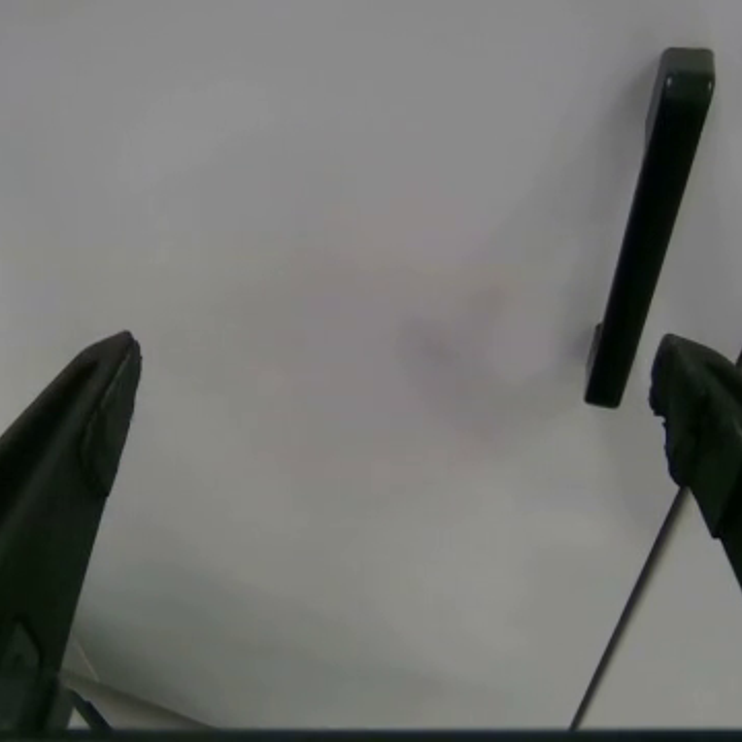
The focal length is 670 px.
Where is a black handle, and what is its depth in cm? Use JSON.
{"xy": [683, 81], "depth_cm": 15.3}
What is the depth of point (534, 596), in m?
0.30
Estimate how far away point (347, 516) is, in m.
0.32
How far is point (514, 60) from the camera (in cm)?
17.5
